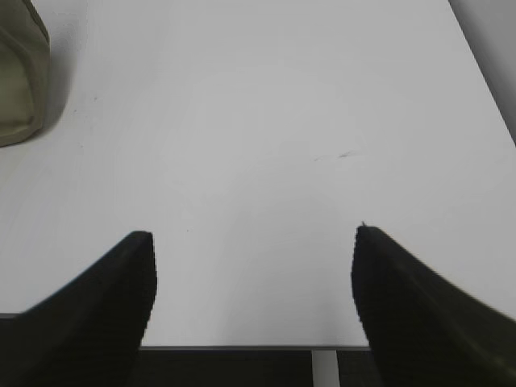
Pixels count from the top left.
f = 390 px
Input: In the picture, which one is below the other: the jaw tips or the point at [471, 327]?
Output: the point at [471, 327]
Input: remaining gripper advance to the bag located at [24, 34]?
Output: 22.6 centimetres
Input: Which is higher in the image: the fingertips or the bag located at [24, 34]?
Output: the bag located at [24, 34]
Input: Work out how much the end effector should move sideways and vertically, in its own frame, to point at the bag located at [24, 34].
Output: left 17.1 centimetres / up 4.8 centimetres
